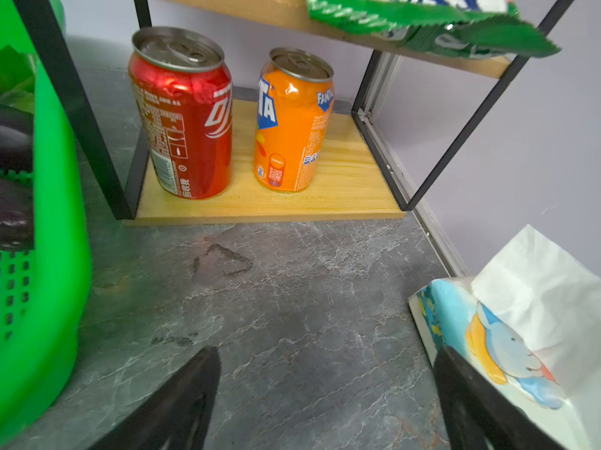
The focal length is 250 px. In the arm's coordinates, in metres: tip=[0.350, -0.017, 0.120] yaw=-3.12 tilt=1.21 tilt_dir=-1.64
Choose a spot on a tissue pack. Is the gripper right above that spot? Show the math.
Tissue pack: pixel (509, 342)
Going straight down, the gripper lands at: (286, 406)
Error right in the picture: about 0.145 m
Error up in the picture: about 0.030 m
Picture right, in the arm's axes = (cos(yaw), sin(yaw)) = (cos(-3.12), sin(-3.12)) = (-1.000, -0.022)
Picture up, in the arm's axes = (-sin(yaw), cos(yaw)) = (0.022, -1.000)
Move = error right * picture right + error up * picture up = 0.145 * (-1.000, -0.022) + 0.030 * (0.022, -1.000) = (-0.144, -0.033) m
Target = tip + move = (0.350, -0.017) + (-0.144, -0.033) = (0.206, -0.050) m
Length of the move = sqrt((-0.144)^2 + (-0.033)^2) = 0.148 m
Lined up (within 0.02 m)? 0.148 >= 0.02, so no
